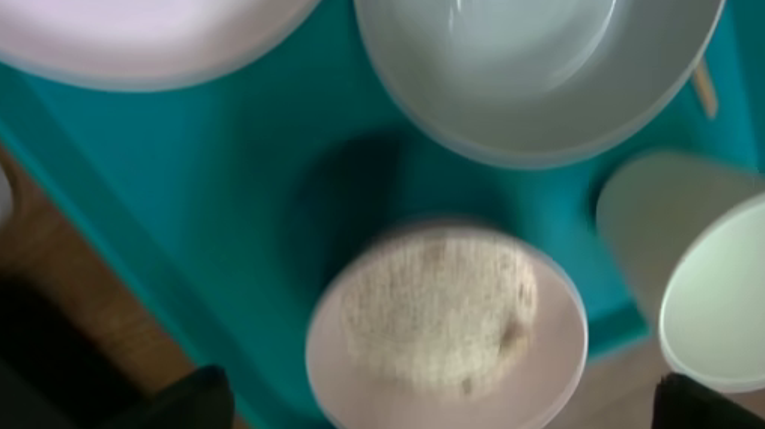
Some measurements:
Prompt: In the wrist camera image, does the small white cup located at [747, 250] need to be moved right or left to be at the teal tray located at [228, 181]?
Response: left

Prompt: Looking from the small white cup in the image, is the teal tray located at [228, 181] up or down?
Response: up

